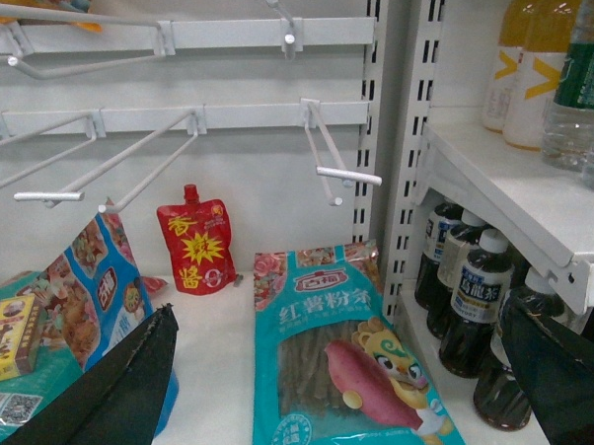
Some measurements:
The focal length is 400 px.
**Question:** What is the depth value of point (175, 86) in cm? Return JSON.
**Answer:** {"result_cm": 51}

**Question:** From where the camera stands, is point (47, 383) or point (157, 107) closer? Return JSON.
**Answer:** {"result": "point (47, 383)"}

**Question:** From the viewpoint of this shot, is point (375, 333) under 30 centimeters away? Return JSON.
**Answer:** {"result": false}

